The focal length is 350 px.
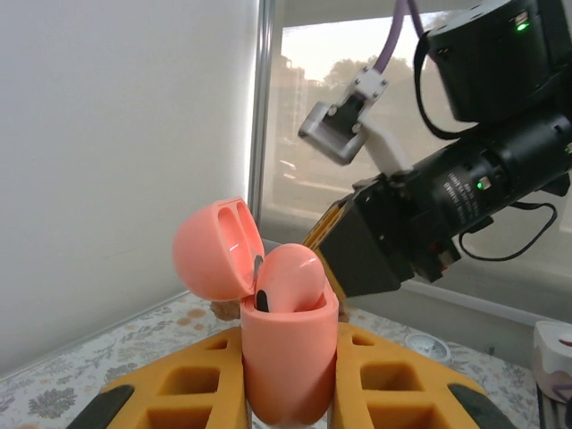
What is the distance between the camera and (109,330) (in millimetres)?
684

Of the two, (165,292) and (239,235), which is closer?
(239,235)

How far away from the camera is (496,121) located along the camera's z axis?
22.0cm

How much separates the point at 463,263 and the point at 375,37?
1.845ft

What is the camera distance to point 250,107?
964 mm

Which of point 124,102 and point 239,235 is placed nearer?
point 239,235

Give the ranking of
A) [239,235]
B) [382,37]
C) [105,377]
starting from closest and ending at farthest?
[239,235], [105,377], [382,37]

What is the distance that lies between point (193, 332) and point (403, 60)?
74.9cm

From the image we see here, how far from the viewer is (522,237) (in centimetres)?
73.8

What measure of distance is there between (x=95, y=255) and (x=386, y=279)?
650 mm

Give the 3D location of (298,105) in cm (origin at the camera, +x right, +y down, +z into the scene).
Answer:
(4.3, -29.3, 94.6)

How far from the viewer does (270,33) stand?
91.6 centimetres

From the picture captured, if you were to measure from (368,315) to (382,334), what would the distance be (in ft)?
0.258

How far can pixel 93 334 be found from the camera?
686mm

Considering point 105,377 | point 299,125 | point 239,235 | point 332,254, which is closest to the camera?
point 239,235

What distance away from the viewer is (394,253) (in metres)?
0.217

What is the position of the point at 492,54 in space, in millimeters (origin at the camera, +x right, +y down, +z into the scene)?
(117, -89, 194)

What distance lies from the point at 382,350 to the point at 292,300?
0.022 m

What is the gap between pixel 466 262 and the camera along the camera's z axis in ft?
2.639

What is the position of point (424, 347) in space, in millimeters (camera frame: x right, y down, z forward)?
(258, 241, 637)

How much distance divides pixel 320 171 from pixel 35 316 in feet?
2.321

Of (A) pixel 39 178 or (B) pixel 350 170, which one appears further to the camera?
(B) pixel 350 170

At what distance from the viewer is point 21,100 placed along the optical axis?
54.1cm
